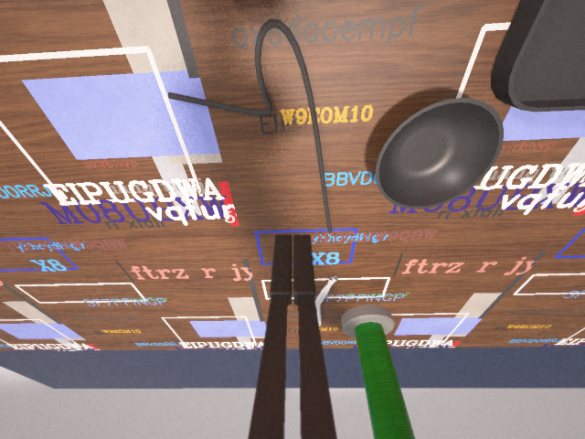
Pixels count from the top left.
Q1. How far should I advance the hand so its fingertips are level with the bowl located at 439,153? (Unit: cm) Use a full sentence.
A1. Looking down the gripper's axis, the fingertips are behind the bowl located at 439,153 by 12.9 centimeters.

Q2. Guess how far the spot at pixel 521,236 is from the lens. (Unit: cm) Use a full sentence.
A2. Relative to the camera, the spot at pixel 521,236 sits at a depth of 28.8 centimeters.

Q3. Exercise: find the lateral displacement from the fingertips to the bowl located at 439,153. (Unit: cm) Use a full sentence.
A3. Seen from the wrist camera, the bowl located at 439,153 is offset from the fingertips by 13.6 centimeters right.

